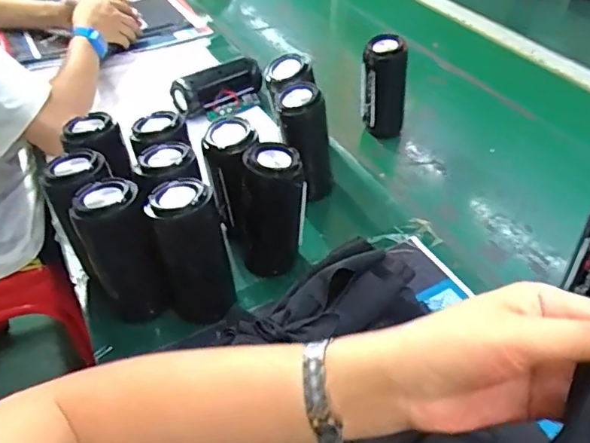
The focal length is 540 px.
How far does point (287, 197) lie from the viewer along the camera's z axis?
0.549 m

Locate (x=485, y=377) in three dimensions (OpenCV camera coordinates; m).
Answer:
(0.093, 0.076, 0.257)

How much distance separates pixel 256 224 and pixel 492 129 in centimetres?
59.0

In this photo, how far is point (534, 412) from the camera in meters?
0.280

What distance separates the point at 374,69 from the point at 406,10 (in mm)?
475

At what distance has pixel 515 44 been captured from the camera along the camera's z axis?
3.185ft

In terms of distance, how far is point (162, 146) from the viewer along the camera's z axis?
537 millimetres

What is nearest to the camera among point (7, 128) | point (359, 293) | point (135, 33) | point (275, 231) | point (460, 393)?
point (460, 393)

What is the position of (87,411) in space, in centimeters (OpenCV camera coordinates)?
(-12.0, 11.0, 31.8)

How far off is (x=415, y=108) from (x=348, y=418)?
84.3cm

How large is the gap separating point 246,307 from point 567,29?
1.061m

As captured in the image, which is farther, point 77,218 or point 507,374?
point 77,218

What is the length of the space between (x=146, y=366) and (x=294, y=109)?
1.211 ft

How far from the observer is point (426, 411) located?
0.271m

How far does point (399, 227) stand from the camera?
2.122 ft

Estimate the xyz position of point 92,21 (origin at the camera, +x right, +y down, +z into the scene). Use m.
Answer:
(-0.307, -0.303, 0.832)

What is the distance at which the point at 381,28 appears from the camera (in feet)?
3.608

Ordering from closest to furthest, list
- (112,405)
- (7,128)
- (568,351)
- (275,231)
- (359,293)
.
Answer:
(568,351) < (112,405) < (359,293) < (275,231) < (7,128)

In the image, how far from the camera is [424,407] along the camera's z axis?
0.888 ft

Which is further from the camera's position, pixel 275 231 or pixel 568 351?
pixel 275 231

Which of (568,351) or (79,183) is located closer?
(568,351)

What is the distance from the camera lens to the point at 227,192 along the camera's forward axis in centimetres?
58.1

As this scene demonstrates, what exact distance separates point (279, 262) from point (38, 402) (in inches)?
12.58
